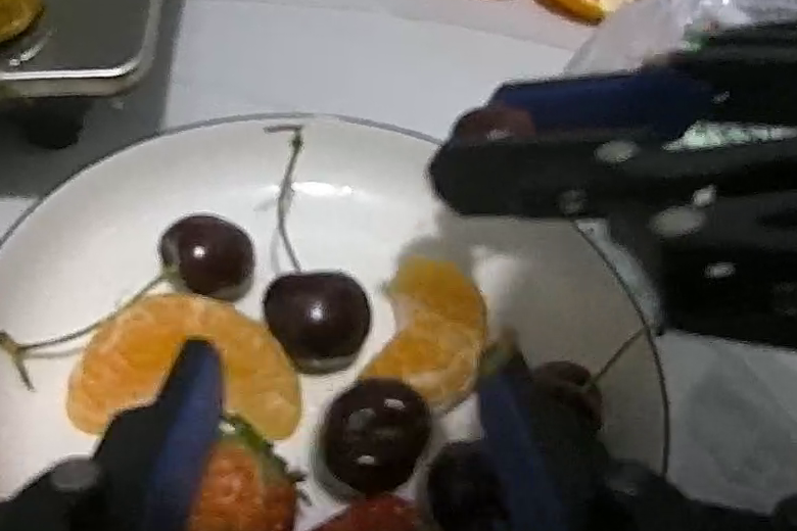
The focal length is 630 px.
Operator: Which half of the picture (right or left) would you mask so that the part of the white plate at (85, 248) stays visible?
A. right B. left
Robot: A.
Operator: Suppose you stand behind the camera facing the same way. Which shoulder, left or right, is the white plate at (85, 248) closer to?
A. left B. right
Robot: A.
